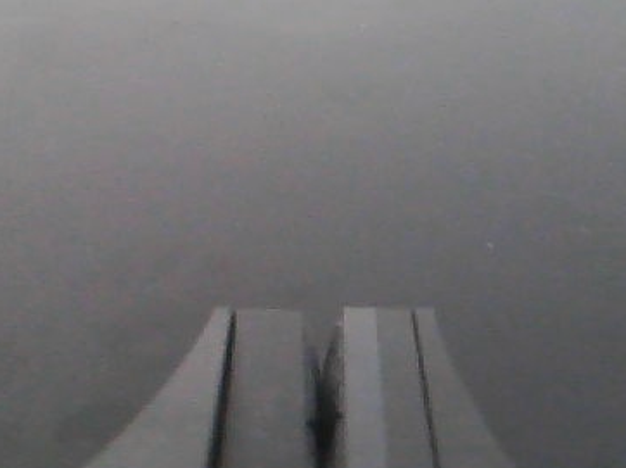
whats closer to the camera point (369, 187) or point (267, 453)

Point (267, 453).

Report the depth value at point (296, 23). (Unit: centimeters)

It's roughly 49.7 cm from the lens.

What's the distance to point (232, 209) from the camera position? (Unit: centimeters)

36.5 cm, roughly.

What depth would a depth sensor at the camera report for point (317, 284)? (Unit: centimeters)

The camera is 32.4 cm from point (317, 284).

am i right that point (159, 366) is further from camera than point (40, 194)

no

